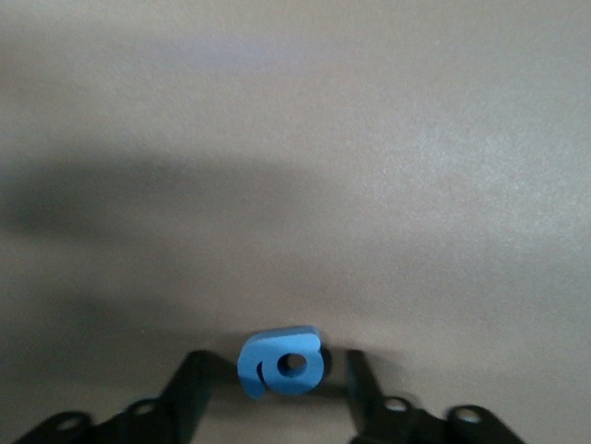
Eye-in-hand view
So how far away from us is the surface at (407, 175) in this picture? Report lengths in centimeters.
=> The camera is 14.3 centimeters from the surface at (407, 175).
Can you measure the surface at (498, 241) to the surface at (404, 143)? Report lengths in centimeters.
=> roughly 5.2 centimeters
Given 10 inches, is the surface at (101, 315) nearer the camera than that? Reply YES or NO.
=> YES.
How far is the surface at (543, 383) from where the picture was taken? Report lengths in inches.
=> Approximately 5.8 inches.
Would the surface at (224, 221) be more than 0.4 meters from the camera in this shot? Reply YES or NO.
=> NO.
